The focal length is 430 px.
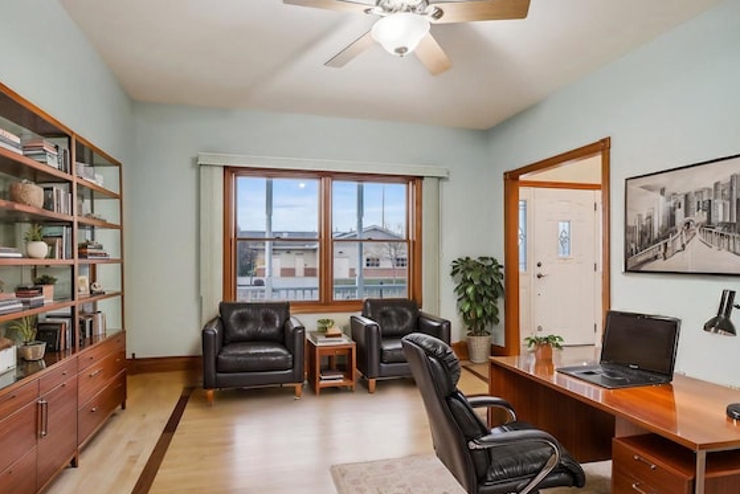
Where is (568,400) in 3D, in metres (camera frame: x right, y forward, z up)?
(1.26, 2.74, -0.98)

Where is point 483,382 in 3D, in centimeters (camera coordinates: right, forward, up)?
(123, 463, -146)

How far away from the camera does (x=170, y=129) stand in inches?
190

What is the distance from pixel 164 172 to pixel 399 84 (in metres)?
2.76

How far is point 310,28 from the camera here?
10.6 ft

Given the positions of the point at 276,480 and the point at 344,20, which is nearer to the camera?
the point at 276,480

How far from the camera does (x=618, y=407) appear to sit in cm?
192

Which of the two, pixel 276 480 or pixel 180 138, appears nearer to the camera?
pixel 276 480

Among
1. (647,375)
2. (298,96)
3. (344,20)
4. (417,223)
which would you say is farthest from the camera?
(417,223)

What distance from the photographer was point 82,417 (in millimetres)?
2666

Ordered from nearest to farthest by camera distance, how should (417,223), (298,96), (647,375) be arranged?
(647,375), (298,96), (417,223)

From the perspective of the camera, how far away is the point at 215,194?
4791 millimetres

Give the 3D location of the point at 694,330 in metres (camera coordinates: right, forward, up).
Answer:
(2.32, 3.13, -0.60)

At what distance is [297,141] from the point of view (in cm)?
517

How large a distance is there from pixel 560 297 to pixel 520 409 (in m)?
3.91

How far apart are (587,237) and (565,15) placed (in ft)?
13.3

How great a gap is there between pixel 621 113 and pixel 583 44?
0.70 m

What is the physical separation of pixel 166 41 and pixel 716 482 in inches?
167

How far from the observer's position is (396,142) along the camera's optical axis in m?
5.52

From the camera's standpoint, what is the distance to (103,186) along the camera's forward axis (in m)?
3.58

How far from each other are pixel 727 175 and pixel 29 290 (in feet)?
14.1

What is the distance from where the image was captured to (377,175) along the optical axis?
5.45 meters

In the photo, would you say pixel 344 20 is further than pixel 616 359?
Yes
